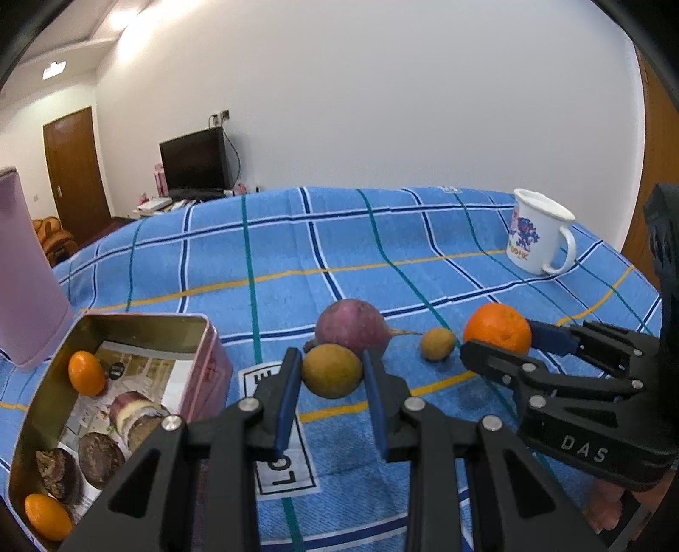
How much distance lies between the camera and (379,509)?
98 millimetres

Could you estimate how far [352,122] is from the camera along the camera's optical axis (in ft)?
3.647

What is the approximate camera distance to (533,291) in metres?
0.238

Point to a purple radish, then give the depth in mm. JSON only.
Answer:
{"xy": [351, 326], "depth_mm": 153}

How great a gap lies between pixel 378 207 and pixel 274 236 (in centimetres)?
13.7

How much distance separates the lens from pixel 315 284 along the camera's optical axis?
0.846 ft

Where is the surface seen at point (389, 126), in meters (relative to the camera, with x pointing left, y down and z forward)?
(-0.274, -0.790, 1.051)

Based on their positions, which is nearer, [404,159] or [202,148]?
[404,159]

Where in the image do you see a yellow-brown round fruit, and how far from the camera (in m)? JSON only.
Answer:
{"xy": [332, 370], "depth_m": 0.108}

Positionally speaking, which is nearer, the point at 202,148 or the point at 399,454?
the point at 399,454

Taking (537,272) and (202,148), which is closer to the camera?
(537,272)

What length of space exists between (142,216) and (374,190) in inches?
87.20

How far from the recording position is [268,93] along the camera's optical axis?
1.161m

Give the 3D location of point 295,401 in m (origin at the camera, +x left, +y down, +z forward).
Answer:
(0.014, 0.043, 0.093)

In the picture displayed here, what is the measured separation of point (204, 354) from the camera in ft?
0.448

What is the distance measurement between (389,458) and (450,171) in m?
1.280

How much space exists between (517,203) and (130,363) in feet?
1.542

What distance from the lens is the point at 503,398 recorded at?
147 mm

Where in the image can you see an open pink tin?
(200, 340)

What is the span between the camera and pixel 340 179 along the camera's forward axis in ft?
4.330
